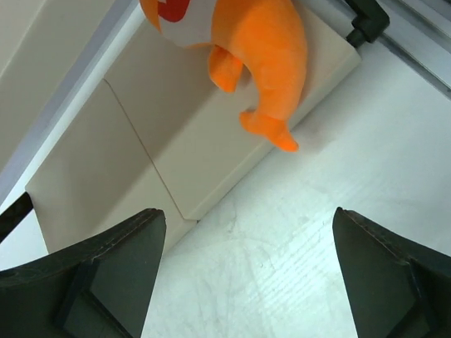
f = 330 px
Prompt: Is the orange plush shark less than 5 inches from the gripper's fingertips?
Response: no

